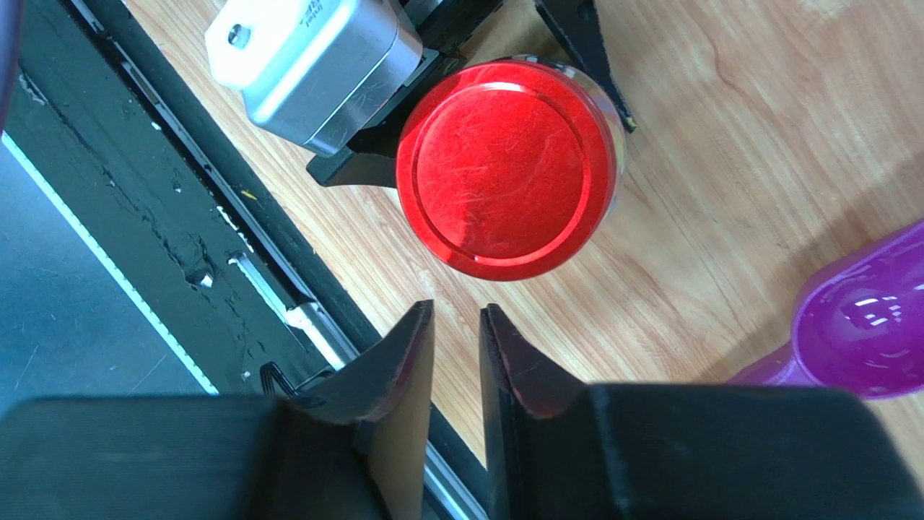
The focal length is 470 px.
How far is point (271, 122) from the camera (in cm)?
11.0
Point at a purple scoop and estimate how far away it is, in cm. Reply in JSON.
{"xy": [868, 326], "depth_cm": 21.6}
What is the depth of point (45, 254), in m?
0.39
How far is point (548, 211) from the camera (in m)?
0.13
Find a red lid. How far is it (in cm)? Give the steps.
Position in the image: (504, 168)
Edges: (472, 276), (542, 58)
Size in pixels = √((542 - 472)² + (276 - 58)²) = 229 px
Physical size ≈ 6.3 cm
Depth = focal length × physical size / size in pixels = 470 × 6.3 / 229 = 12.9 cm
